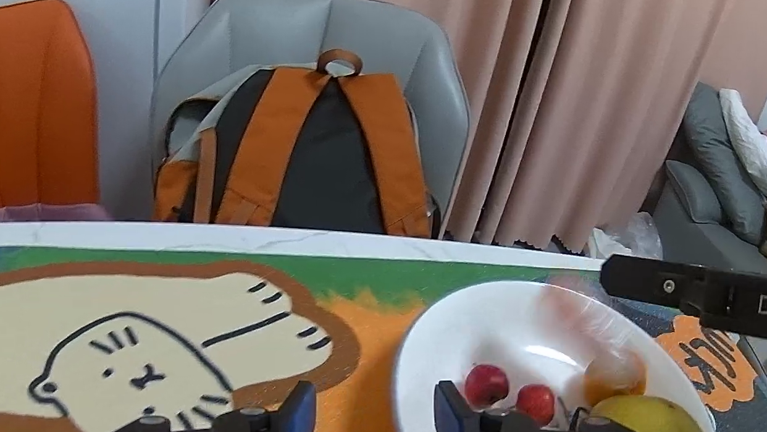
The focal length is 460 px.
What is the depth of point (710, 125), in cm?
156.1
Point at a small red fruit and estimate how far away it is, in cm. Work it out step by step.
Pixel: (486, 384)
Edge pixels: (464, 385), (509, 385)
Size in the image = 509 - 464 = 45 px
Real size ≈ 2.5 cm
Distance = focal length · real size / size in the image = 460 · 2.5 / 45 = 25.6 cm
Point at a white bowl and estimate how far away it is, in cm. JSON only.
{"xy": [506, 323], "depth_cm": 28.8}
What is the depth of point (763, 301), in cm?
10.9
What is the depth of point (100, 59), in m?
0.707
